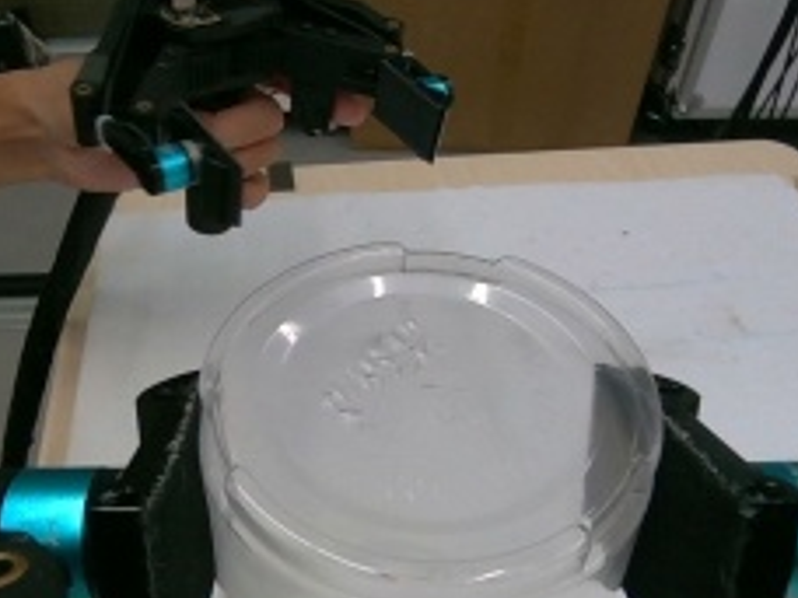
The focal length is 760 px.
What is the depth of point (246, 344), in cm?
9.5
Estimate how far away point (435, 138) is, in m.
0.30
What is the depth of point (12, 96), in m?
0.35
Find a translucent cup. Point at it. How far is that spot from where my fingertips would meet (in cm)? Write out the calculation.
Where the fingertips would meet: pixel (388, 435), depth ≈ 11.2 cm
Translucent cup: pixel (428, 428), depth ≈ 8.7 cm
Forward = object depth - fingertip depth = 8.7 - 11.2 = -2.5 cm
Right of the fingertips ≈ 0.3 cm
Down from the fingertips ≈ -0.2 cm
Total distance = √(forward² + right² + down²) = √((-2.5)² + 0.3² + (-0.2)²) = 2.5 cm
